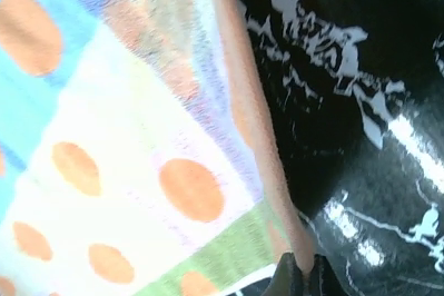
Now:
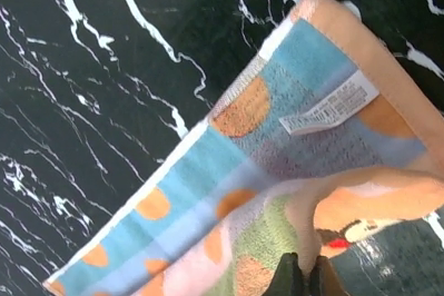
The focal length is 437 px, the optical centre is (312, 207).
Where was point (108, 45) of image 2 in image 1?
out of view
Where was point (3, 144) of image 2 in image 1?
out of view
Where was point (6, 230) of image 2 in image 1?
out of view
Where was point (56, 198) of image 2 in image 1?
out of view
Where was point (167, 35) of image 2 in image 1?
out of view
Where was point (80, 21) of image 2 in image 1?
out of view
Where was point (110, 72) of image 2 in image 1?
out of view
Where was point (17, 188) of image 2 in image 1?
out of view
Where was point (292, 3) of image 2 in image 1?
out of view
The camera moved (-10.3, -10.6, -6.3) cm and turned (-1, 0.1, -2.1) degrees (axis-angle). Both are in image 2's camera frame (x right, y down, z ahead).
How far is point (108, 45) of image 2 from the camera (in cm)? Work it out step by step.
In image 1: out of view, so can't triangulate
Estimated depth ≈ 26.3 cm
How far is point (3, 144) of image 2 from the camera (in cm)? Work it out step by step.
In image 1: out of view, so can't triangulate
Estimated depth ≈ 37.4 cm
